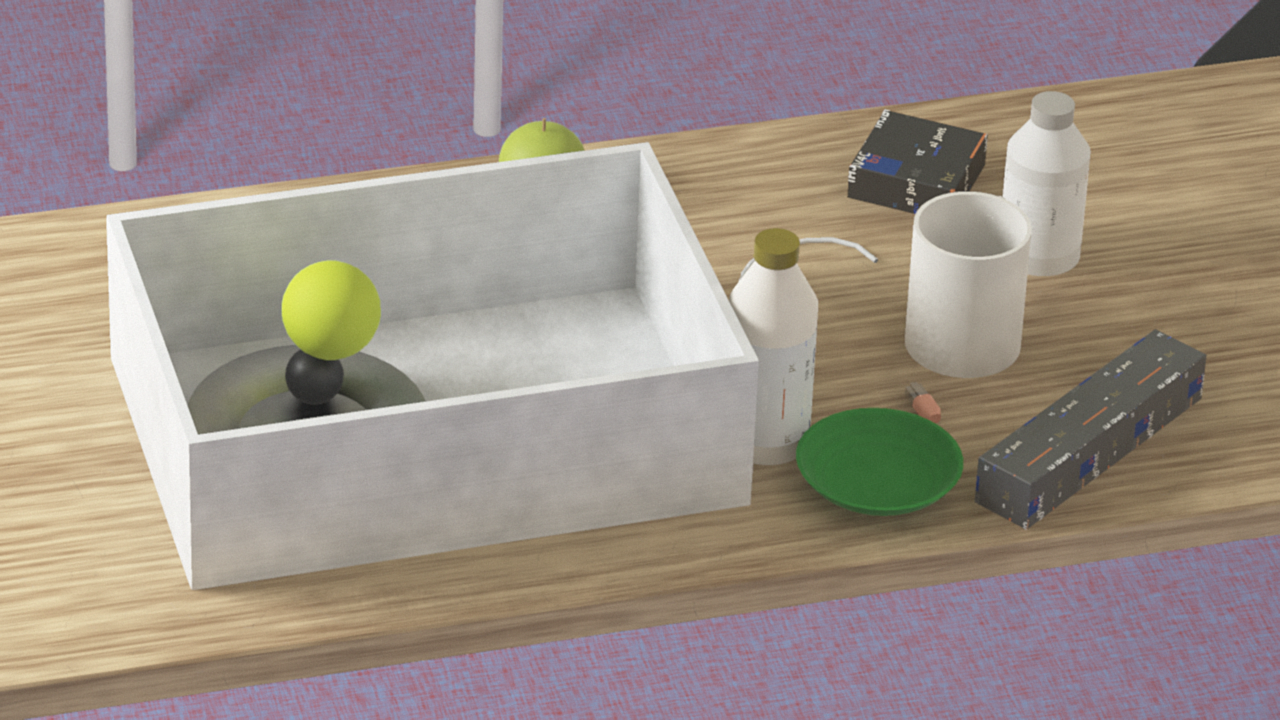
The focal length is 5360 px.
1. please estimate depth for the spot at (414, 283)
Around 3.71 metres.
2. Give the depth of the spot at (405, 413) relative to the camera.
It's roughly 3.45 metres from the lens.
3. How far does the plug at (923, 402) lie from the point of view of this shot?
Approximately 3.65 metres.
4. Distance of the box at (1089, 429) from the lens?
Its depth is about 3.59 metres.
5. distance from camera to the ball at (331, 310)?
3.57 metres.
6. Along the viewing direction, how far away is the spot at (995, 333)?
Approximately 3.68 metres.
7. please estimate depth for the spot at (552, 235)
About 3.72 metres from the camera.
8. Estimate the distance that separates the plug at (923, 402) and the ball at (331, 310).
Roughly 0.41 metres in a straight line.
